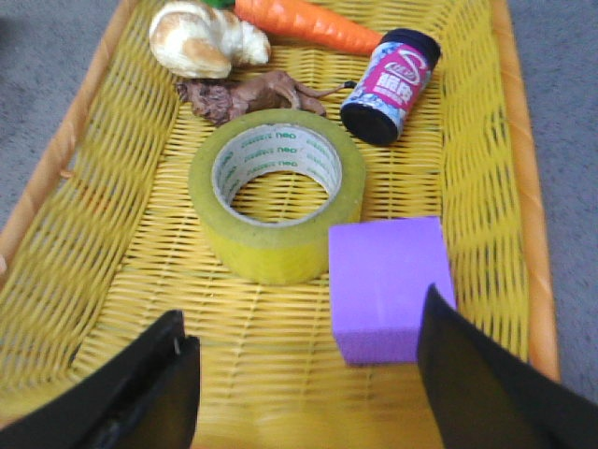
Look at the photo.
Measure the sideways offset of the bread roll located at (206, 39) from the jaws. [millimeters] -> 68 mm left
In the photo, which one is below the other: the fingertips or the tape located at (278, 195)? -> the fingertips
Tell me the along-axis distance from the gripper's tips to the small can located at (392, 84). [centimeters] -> ~24.2 cm
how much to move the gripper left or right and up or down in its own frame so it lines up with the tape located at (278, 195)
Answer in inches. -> 0.7 in left, 1.4 in down
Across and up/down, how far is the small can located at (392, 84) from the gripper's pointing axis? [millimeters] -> 64 mm right, 42 mm up
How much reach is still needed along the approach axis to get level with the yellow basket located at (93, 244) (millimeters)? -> ~172 mm
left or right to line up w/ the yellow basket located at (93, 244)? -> left
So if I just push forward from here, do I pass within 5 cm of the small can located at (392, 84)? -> no
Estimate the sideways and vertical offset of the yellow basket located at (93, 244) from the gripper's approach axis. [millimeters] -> 134 mm left, 52 mm down
